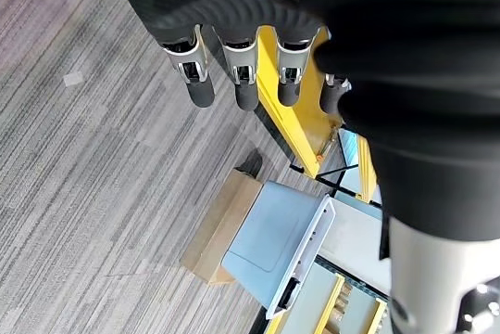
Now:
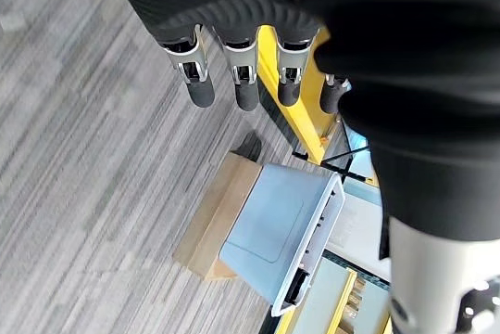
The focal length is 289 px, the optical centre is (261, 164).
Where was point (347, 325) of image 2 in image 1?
[333, 326]
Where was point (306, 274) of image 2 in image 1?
[298, 282]
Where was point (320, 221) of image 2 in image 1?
[313, 235]
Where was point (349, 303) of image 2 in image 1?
[336, 307]
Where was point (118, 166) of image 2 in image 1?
[142, 186]
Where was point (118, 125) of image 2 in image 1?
[145, 153]
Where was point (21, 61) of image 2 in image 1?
[77, 108]
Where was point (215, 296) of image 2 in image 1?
[213, 296]
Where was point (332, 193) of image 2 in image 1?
[324, 211]
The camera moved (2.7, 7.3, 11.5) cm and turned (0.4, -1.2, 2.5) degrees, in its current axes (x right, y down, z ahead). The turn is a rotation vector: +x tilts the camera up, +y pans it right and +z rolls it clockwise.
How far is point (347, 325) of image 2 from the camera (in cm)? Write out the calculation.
Match in image 1: (333, 326)
Lens distortion: small
With the camera's turn undone = (333, 326) rotated by (-0.4, 1.2, -2.5) degrees = (347, 326)
Shift in y = 326 - 325 = 1 px, too small to triangulate
Depth by eye ≈ 181.3 cm
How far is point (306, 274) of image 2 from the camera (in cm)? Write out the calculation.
Match in image 1: (298, 282)
Lens distortion: small
With the camera's turn undone = (298, 282) rotated by (-0.4, 1.2, -2.5) degrees = (309, 283)
Shift in y = 283 - 274 = 9 px, too small to triangulate
Depth by eye ≈ 87.4 cm
